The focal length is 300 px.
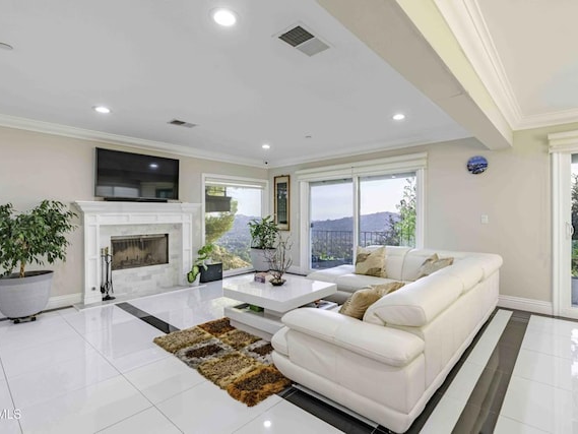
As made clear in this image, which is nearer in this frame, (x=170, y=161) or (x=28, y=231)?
(x=28, y=231)

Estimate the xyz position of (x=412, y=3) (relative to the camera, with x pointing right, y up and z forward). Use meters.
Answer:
(0.57, 0.98, 1.34)

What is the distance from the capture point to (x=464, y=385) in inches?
86.1

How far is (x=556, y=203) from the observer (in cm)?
359

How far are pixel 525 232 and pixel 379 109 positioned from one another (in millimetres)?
2560

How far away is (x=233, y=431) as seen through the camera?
1797 mm

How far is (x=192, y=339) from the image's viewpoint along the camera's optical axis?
308 cm

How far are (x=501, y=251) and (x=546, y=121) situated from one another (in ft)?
5.72

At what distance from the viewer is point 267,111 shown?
142 inches

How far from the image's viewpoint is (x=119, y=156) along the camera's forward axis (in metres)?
4.76

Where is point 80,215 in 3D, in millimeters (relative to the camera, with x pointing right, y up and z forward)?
(-3050, 16, 4522)

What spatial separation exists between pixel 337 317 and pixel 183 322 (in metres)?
2.43

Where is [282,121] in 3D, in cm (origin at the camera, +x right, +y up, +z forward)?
(-8, 128, 400)

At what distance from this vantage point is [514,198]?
3.86 meters

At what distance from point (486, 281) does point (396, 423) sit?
6.81 ft

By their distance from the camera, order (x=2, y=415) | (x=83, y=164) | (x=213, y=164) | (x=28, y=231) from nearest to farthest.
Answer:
(x=2, y=415) < (x=28, y=231) < (x=83, y=164) < (x=213, y=164)

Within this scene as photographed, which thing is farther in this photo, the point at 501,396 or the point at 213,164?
the point at 213,164

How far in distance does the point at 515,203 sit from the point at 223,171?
16.7 feet

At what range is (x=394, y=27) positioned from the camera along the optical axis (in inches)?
55.2

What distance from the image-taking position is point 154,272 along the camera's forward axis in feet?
17.5

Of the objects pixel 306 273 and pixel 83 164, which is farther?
pixel 306 273

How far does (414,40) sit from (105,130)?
4.52 metres

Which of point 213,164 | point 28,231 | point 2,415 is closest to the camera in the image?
point 2,415
